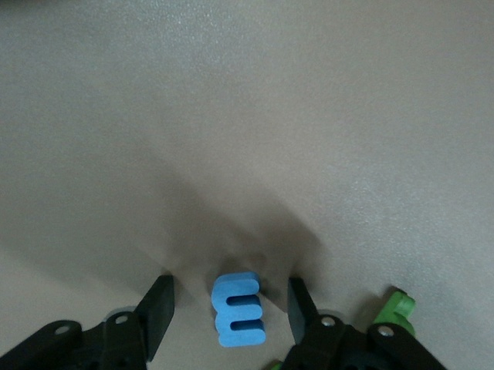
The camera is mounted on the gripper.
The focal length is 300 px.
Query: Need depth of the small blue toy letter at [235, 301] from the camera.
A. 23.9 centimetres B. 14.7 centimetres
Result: B. 14.7 centimetres
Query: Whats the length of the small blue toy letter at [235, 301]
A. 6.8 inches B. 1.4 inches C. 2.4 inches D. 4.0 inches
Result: B. 1.4 inches
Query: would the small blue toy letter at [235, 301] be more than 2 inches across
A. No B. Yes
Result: A. No
